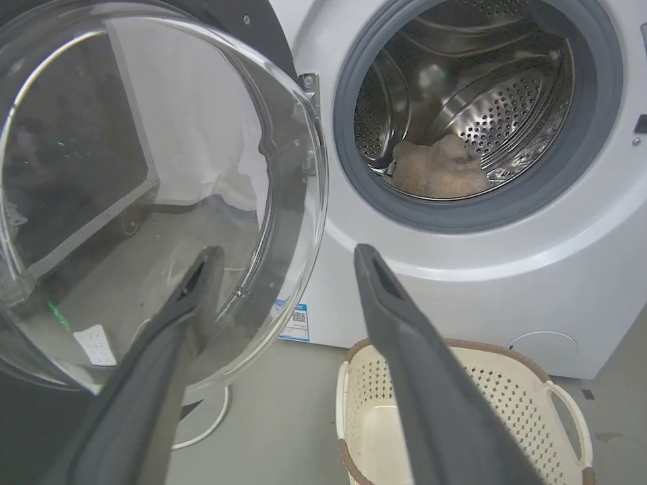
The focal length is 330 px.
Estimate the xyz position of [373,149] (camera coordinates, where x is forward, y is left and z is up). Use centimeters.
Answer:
(84.1, -12.5, 23.4)

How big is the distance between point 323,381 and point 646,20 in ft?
2.31

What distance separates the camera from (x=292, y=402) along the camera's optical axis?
63.4 centimetres

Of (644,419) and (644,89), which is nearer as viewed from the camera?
(644,89)

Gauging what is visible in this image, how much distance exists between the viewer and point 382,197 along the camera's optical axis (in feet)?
1.71

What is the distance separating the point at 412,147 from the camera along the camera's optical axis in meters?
0.78

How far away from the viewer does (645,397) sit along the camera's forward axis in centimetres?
63.0

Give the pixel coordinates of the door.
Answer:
(119, 189)

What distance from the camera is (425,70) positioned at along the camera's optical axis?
747mm

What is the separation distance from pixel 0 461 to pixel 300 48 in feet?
1.61

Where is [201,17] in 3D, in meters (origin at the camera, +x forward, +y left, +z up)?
(0.246, 0.097, 0.179)

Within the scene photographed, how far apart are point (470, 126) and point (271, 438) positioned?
77.0 cm

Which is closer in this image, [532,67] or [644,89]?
[644,89]

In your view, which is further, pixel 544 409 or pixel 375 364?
pixel 375 364

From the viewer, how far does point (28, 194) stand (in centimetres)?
16.9

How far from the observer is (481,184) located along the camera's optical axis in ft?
2.05

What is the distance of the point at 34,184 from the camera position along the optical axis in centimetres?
17.1

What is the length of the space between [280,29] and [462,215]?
1.213 ft
